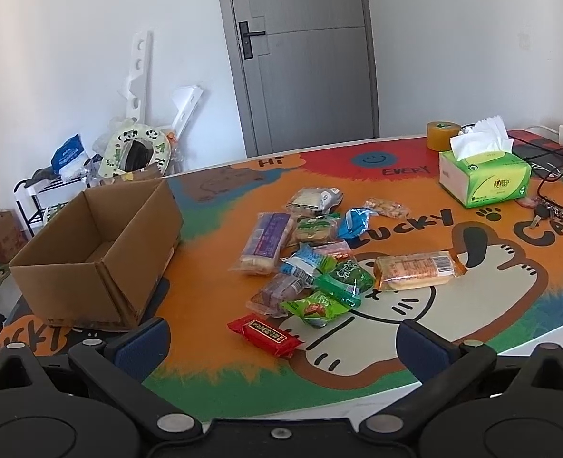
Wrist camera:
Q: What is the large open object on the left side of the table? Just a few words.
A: An empty-looking cardboard box
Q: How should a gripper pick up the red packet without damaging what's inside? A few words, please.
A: Gently, with a light grip
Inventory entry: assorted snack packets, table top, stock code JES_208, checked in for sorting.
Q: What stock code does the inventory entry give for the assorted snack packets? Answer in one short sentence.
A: The stock code is JES_208.
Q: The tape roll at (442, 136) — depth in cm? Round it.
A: 68 cm
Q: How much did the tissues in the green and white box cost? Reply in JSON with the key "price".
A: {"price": "can't tell from the photo"}
